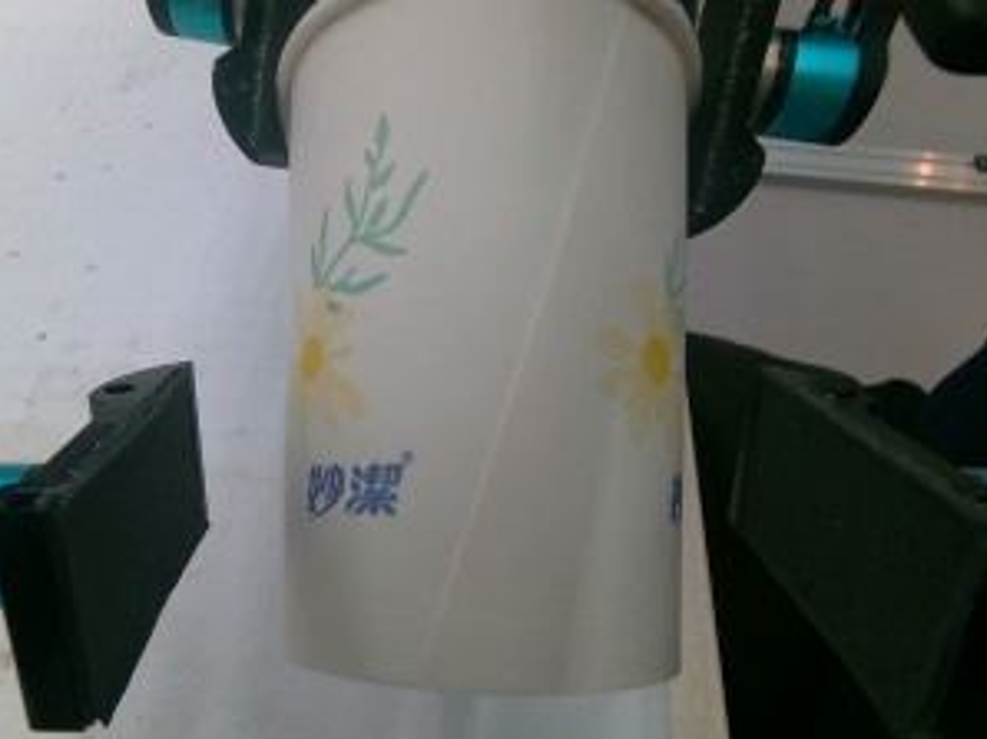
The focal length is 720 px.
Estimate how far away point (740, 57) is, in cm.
9.9
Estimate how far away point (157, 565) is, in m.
0.089
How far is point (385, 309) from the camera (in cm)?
7.4
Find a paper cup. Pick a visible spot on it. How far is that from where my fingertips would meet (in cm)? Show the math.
Where the fingertips would meet: pixel (465, 444), depth ≈ 11.4 cm
Paper cup: pixel (498, 349), depth ≈ 7.1 cm
Forward = object depth - fingertip depth = 7.1 - 11.4 = -4.3 cm
Right of the fingertips ≈ 0.0 cm
Down from the fingertips ≈ -1.2 cm
Distance = sqrt(forward^2 + right^2 + down^2) = sqrt((-4.3)^2 + 0.0^2 + (-1.2)^2) = 4.5 cm
